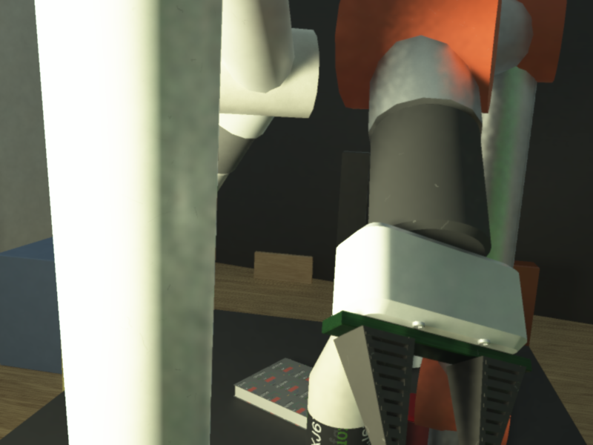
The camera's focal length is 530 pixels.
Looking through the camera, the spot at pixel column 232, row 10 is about forty-one centimetres away.
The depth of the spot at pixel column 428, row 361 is fifty-two centimetres.
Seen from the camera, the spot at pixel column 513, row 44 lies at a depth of thirty-eight centimetres.
